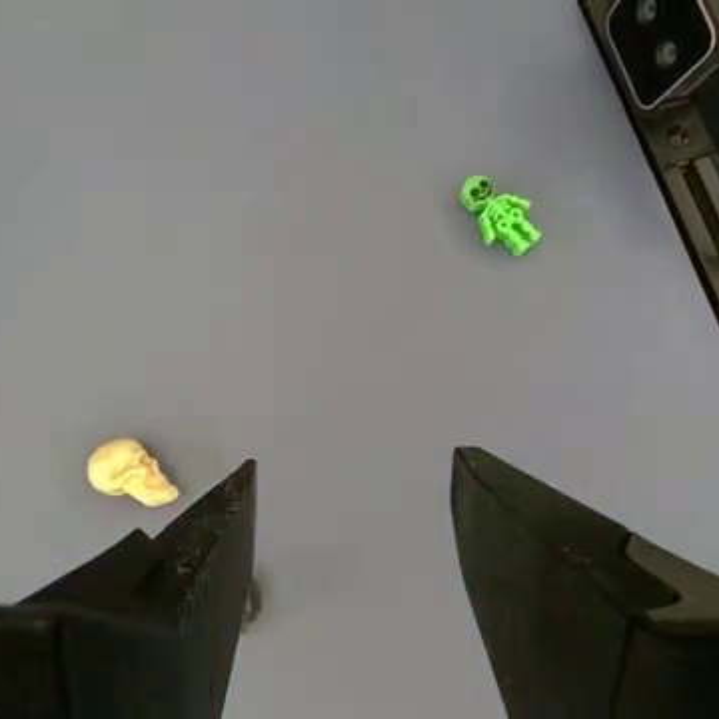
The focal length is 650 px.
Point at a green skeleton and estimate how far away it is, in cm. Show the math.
Pixel: (506, 226)
Endpoints: (459, 196), (538, 239)
Apparent span = √((538 − 459)² + (239 − 196)²) = 90 px
True span ≈ 3.3 cm
Depth = focal length × true span ÷ apparent span = 650 × 3.3 ÷ 90 = 23.8 cm
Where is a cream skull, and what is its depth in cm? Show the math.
Pixel: (124, 472)
Endpoints: (91, 458), (168, 480)
Apparent span = √((168 − 91)² + (480 − 458)²) = 80 px
True span ≈ 2.8 cm
Depth = focal length × true span ÷ apparent span = 650 × 2.8 ÷ 80 = 22.7 cm
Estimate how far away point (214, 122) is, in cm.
26.6
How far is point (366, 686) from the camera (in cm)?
23.3
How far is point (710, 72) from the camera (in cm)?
21.6
